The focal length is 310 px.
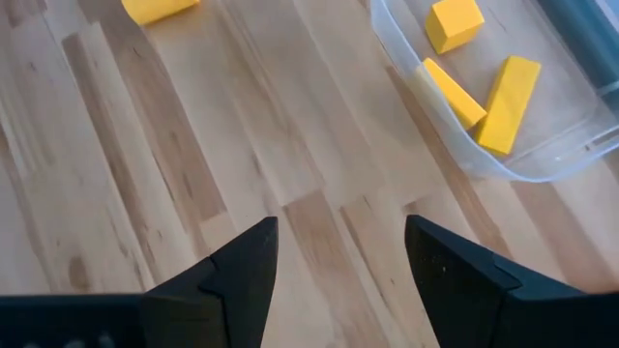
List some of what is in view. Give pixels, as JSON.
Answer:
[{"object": "clear tray", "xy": [542, 164]}]

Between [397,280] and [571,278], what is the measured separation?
13.5 cm

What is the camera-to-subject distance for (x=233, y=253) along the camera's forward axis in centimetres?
7.7

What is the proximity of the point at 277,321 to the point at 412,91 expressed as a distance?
229 millimetres

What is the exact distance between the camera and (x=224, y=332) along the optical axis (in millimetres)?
62

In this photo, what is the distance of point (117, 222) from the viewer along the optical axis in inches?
11.37

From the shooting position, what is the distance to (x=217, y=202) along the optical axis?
28.1cm

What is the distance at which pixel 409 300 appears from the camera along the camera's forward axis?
0.841 ft

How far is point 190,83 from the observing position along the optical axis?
29.5 centimetres

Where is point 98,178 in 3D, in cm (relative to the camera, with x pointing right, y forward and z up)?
(-20.6, 29.5, -0.3)

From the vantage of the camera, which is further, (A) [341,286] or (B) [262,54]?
(B) [262,54]

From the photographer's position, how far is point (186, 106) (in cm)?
29.3

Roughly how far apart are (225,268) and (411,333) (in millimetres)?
235

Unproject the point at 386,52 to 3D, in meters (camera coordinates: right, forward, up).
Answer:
(0.063, 0.279, 0.109)

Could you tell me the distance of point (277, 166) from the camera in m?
0.28

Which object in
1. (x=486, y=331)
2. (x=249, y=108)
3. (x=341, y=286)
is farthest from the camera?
(x=249, y=108)

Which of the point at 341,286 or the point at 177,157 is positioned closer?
the point at 341,286

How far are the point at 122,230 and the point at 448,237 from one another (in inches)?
11.65
